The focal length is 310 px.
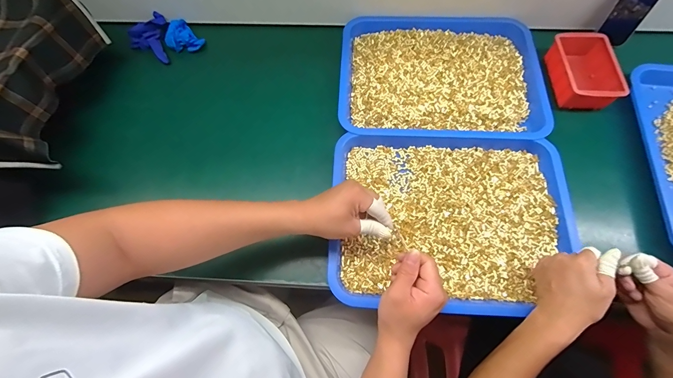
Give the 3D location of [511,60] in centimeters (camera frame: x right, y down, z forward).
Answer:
(35.4, -25.9, 62.7)

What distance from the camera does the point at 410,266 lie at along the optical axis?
0.399 metres

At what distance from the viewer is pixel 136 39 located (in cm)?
69.0

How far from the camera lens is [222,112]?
72.7 cm

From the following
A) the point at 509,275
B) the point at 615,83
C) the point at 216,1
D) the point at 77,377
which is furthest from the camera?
the point at 216,1

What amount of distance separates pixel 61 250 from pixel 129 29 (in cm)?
62.2

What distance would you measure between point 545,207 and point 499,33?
391 millimetres

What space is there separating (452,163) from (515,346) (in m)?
0.294

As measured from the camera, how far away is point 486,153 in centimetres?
55.9

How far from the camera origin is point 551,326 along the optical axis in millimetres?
391

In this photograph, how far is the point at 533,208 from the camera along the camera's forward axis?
0.518 metres

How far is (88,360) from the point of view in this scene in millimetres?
230

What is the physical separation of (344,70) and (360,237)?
0.336 meters

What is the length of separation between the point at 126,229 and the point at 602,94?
0.769 metres

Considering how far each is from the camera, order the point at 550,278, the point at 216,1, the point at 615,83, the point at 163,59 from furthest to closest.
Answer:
the point at 216,1 > the point at 163,59 > the point at 615,83 > the point at 550,278

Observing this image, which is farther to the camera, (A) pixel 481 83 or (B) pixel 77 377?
(A) pixel 481 83

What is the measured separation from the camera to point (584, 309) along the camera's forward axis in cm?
38.3

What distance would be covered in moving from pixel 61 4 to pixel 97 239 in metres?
0.509

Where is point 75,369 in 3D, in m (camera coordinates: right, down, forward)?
(-0.182, 0.126, 0.217)

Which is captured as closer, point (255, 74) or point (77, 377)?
point (77, 377)

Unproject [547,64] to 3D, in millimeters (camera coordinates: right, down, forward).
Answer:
(427, -251, 629)

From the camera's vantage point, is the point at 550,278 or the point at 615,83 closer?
the point at 550,278

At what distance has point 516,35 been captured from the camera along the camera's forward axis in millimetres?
645
